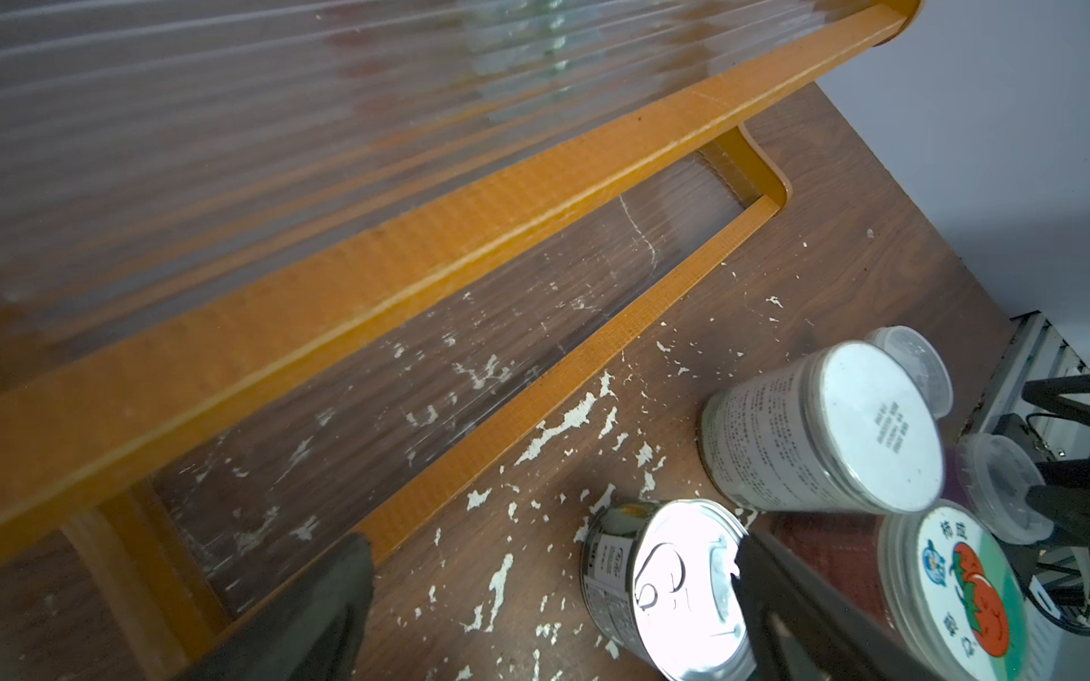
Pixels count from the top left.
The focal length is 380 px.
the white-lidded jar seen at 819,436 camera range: 19.3 cm
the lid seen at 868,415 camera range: 19.8 cm
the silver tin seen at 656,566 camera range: 17.6 cm
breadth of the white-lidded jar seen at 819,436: 8.3 cm
